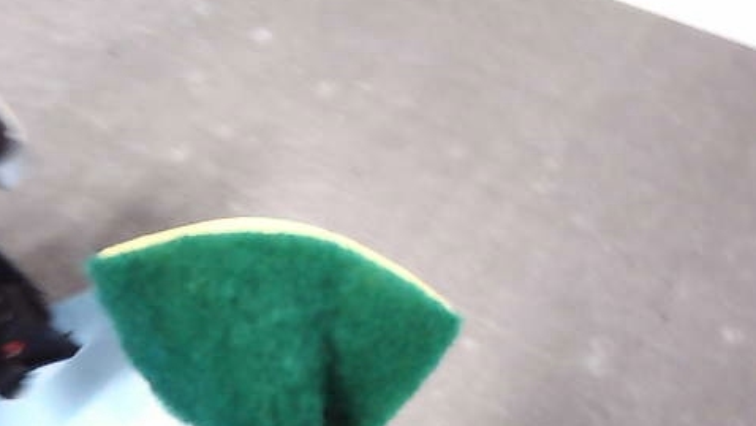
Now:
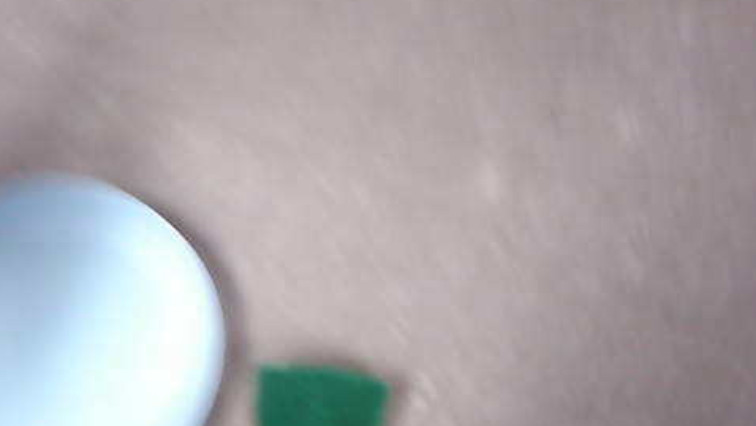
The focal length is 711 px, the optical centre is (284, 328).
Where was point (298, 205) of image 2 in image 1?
hidden
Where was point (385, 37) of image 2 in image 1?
[508, 203]
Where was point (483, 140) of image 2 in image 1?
[592, 315]
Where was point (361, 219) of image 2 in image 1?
[466, 366]
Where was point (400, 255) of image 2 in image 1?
[501, 409]
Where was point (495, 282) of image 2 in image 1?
out of view
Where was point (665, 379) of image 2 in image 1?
out of view
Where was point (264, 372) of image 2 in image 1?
out of view
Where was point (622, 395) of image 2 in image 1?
out of view
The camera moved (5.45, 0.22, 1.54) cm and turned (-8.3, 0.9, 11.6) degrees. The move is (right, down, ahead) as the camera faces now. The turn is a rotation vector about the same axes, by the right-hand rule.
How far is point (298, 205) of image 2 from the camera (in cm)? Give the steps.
In image 1: hidden, so can't triangulate
Depth by eye ≈ 42.4 cm
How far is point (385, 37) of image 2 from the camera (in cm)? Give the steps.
In image 1: (508, 203)
Lens distortion: small
Corrected for the turn = (508, 203) rotated by (8.3, -0.9, -11.6) degrees = (463, 51)
Parallax in x = 463 − 385 = 78 px
Pixels from centre = 463 − 284 = 179 px
Depth = (focal length × move right − pixels from centre × move ahead) ÷ parallax = (711 × 5.45 − 179 × 1.54) ÷ 78 = (3874.95 − 275.66) ÷ 78 = 3599.29 ÷ 78 = 46.1 cm
